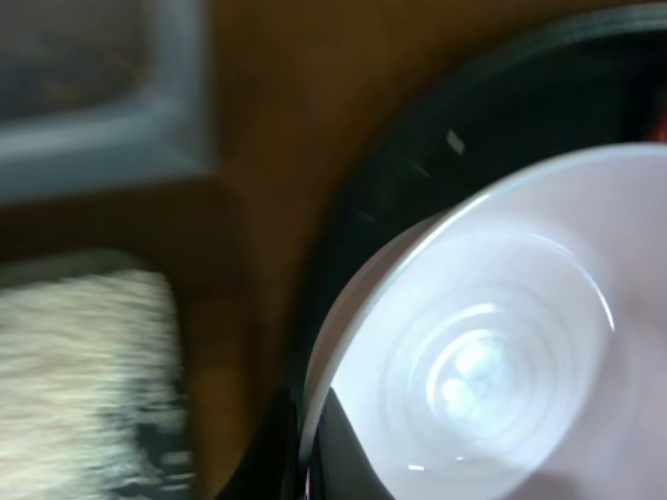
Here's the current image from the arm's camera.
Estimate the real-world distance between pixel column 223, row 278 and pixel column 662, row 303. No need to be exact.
About 0.17 m
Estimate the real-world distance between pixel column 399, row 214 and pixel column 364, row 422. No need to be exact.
About 0.13 m
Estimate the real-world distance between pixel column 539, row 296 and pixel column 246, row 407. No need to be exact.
About 0.15 m
